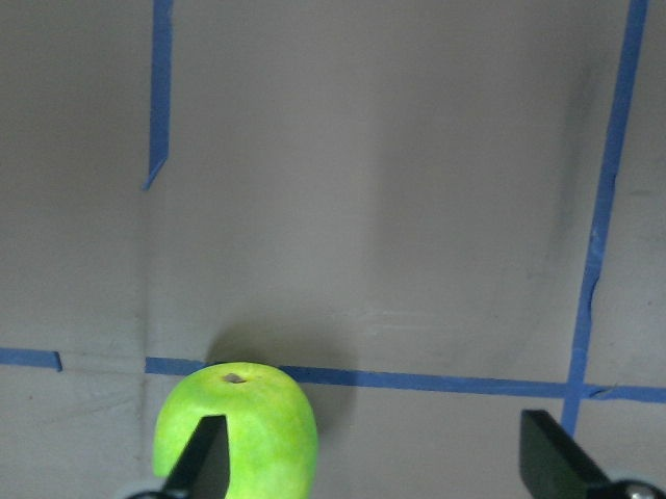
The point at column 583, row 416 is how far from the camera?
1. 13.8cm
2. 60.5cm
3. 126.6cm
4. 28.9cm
4.
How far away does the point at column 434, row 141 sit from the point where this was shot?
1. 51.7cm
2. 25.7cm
2.
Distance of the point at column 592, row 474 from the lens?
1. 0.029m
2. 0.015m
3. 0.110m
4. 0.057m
3.
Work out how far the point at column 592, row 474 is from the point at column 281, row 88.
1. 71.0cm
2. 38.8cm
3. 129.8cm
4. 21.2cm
4.
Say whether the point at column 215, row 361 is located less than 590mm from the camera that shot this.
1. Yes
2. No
1.
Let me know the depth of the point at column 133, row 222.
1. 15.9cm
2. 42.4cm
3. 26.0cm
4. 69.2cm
3.
